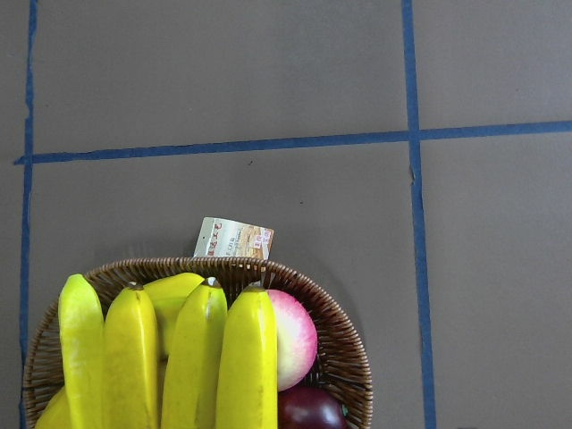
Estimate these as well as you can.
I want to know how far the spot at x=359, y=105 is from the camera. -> 40.7 cm
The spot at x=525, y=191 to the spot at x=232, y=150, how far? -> 28.2 cm
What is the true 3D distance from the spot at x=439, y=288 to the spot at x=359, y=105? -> 19.1 cm
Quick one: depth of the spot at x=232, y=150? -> 41.9 cm
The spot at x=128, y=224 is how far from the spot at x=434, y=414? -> 34.8 cm
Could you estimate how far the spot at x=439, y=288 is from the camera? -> 38.6 cm
